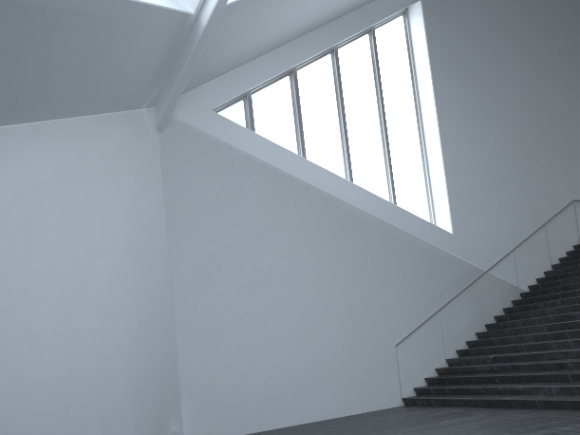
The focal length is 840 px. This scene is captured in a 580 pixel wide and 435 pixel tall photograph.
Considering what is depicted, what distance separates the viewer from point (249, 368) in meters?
15.6

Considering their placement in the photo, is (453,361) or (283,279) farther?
(453,361)

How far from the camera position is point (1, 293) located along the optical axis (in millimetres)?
9286

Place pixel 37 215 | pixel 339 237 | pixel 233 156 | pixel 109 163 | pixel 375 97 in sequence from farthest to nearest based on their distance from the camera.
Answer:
1. pixel 375 97
2. pixel 339 237
3. pixel 233 156
4. pixel 109 163
5. pixel 37 215

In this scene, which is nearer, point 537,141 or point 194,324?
point 194,324

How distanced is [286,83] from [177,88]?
4.07 meters

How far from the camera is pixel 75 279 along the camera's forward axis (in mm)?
11150

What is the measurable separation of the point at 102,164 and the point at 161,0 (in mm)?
2632

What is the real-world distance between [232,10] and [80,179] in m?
4.81

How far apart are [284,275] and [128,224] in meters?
4.13

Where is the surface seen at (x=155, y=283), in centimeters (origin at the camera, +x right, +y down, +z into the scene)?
(-224, 110, 1417)

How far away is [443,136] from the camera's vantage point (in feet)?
66.2

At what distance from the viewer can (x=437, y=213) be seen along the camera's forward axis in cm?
2013

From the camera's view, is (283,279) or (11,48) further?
(283,279)

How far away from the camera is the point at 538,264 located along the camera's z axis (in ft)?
70.6

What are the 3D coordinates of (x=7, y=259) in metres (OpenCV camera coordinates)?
(-3.12, 0.47, 9.50)

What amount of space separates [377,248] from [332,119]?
10.2 feet

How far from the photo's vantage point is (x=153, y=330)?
45.2 ft

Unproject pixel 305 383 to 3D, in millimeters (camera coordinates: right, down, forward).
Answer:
(298, 3209, 16310)

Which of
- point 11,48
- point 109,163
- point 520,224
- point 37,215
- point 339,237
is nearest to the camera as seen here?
point 11,48

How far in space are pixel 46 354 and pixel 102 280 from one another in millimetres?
2071

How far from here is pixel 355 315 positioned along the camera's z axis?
1741 centimetres

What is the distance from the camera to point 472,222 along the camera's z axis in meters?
20.2
